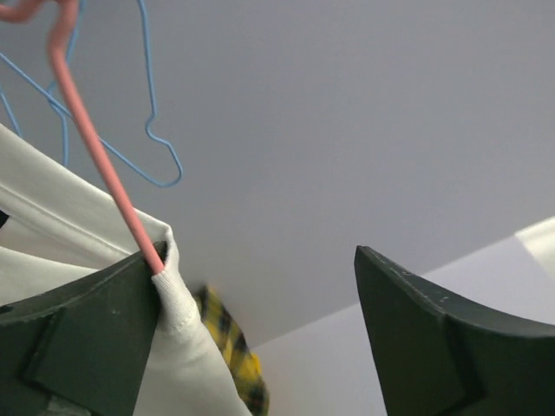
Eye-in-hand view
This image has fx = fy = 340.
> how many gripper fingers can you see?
there are two gripper fingers in view.
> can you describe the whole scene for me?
two dark gripper fingers poke in from the bottom, with a white cloth and a pinkish-red hanger on the left. some blue wire-like hangers sit behind them, along with a bit of yellow and black checked fabric. the background is mostly a plain grey surface, with a paler area at the lower right.
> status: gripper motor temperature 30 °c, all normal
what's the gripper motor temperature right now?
30 °c
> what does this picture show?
it's a close-up from a gripper camera of white cloth by a pinkish-red hanger, with blue hangers and a plain grey surface behind.
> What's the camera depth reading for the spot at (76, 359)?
About 8.0 centimeters.
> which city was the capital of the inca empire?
cusco was the capital of the inca empire.
